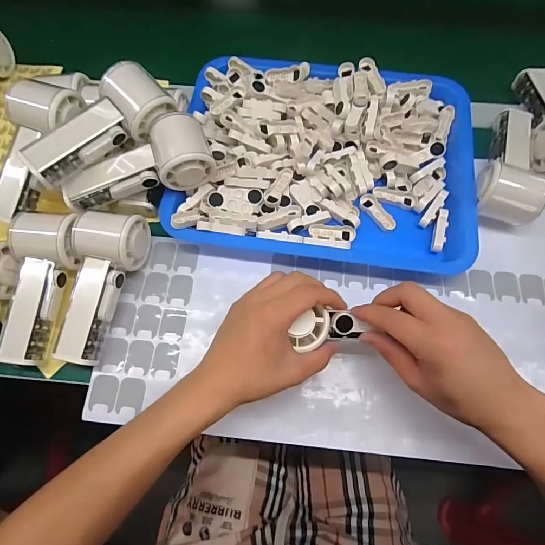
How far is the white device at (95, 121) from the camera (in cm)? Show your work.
Edge pixels: (41, 182), (153, 78)
Physical span ≈ 15.4 cm
Apparent span = √((153 - 41)² + (182 - 78)²) = 153 px
Focal length ≈ 360 px
Depth = focal length × physical span / apparent span = 360 × 15.4 / 153 = 36.2 cm
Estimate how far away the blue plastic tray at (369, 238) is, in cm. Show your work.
Edge pixels: (163, 192), (478, 228)
Physical span ≈ 36.3 cm
Apparent span = √((478 - 163)² + (228 - 192)²) = 317 px
Depth = focal length × physical span / apparent span = 360 × 36.3 / 317 = 41.2 cm
